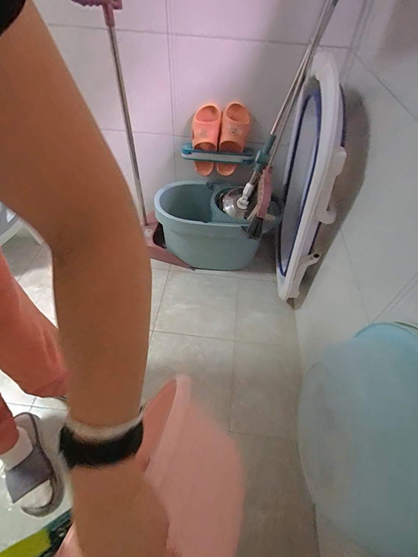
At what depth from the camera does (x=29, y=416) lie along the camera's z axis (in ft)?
2.71

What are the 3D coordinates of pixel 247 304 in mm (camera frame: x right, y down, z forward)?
(155, 104, 1126)

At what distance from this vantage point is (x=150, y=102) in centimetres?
105.1

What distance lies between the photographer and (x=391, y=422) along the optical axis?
0.36 metres

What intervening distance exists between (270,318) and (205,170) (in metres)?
0.64

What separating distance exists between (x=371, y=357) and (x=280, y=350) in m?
0.61

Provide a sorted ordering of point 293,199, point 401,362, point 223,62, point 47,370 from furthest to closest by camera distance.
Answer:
point 293,199 > point 223,62 > point 47,370 > point 401,362

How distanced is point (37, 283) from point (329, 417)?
1127mm

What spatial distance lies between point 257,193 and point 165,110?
466 millimetres

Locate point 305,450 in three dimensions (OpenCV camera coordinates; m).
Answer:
(0.163, 0.291, 0.478)

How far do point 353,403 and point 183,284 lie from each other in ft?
2.86

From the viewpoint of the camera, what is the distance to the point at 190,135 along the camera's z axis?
3.445 feet

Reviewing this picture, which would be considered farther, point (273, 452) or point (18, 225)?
point (18, 225)

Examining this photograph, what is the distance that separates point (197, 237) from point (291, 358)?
0.56 metres

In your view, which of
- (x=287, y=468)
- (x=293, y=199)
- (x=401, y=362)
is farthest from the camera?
(x=293, y=199)

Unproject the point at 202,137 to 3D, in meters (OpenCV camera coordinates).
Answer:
(-0.022, -0.513, 1.023)

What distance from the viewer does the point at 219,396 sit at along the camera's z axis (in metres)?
0.93

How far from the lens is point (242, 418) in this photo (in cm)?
88.3

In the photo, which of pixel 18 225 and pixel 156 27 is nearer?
pixel 156 27

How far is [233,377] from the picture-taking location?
37.75 inches

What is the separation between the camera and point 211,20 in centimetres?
85.1

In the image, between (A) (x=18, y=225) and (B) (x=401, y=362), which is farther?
(A) (x=18, y=225)

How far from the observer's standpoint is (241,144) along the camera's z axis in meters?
1.01
